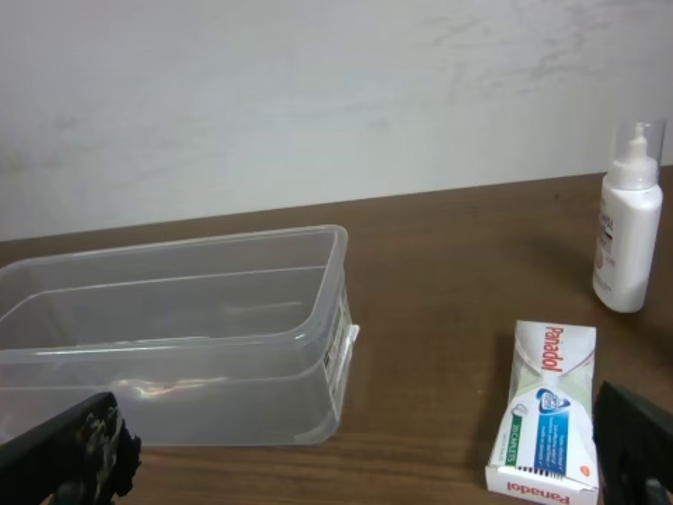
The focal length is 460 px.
Must the white bottle go left or right to be in the horizontal centre of the picture?
Left.

If the camera stays put, does the white Panadol box located at column 544, row 407 need to go right or left to end up horizontally centred?
Left.

In image coordinates, must the white bottle move up or down to reach the white Panadol box located at column 544, row 407?
Down.

